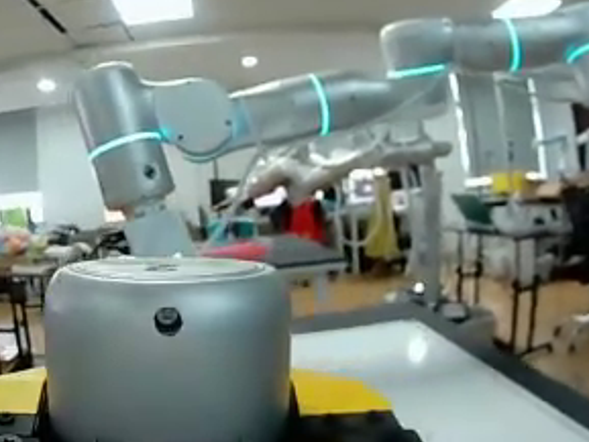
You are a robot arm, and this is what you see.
the spot at x=265, y=78 distance from viewpoint:
5.18 meters
measured depth of the spot at x=41, y=239:
2.20 meters
the spot at x=247, y=43 distance to camera:
4.05 meters
proximity winner the spot at x=56, y=221 vs the spot at x=526, y=306:
the spot at x=526, y=306
farther from lens, the spot at x=437, y=412 or the spot at x=520, y=161:
the spot at x=520, y=161
